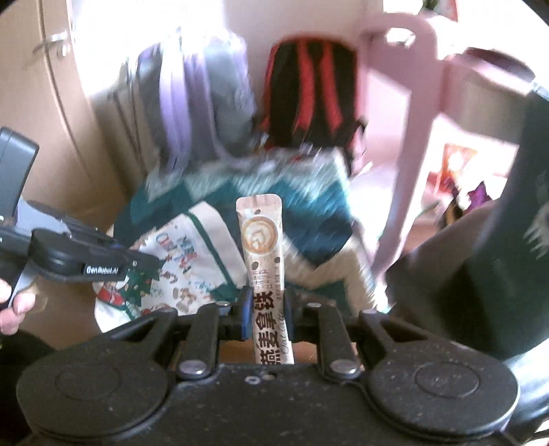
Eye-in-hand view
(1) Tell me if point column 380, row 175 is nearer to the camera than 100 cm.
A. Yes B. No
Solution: A
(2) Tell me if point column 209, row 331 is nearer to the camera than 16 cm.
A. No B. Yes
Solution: B
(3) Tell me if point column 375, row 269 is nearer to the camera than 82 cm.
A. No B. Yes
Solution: B
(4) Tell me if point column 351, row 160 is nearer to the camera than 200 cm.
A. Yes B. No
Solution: A
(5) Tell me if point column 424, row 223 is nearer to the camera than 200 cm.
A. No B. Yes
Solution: B
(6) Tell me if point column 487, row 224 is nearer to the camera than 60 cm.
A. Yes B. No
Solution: A
